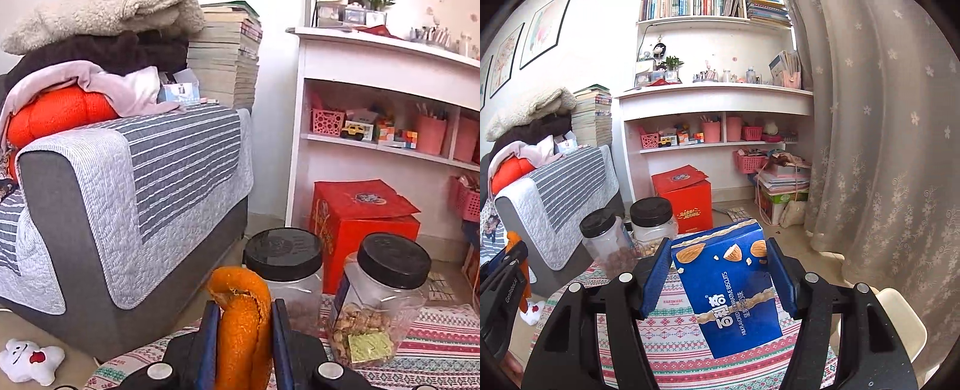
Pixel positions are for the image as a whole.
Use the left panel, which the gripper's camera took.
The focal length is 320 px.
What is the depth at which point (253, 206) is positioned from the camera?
127.4 centimetres

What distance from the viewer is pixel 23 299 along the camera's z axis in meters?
0.585

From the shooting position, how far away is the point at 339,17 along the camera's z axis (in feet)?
2.826

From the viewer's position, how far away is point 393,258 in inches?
12.76

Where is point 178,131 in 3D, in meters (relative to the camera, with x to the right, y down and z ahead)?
(-0.127, -0.134, 0.645)

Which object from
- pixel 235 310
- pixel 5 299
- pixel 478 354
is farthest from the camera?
pixel 5 299

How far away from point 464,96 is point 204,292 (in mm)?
894

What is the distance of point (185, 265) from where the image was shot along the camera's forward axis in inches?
29.92

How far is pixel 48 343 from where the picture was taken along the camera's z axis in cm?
64.8

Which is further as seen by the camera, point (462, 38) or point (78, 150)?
point (462, 38)

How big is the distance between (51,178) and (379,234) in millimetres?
485

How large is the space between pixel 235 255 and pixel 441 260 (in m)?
0.871

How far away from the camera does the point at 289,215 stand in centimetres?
85.1

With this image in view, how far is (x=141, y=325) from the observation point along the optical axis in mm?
589

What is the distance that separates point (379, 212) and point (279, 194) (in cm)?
48.2

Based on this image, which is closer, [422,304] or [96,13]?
[422,304]

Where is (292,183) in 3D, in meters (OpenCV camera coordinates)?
(0.136, -0.033, 0.821)

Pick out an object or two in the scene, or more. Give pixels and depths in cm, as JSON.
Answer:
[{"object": "grey sofa", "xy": [128, 212], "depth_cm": 52.0}, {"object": "red box", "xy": [360, 217], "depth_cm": 81.1}, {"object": "curled orange peel", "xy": [239, 356], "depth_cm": 9.5}, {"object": "patterned cloth", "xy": [470, 386], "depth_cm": 29.6}]
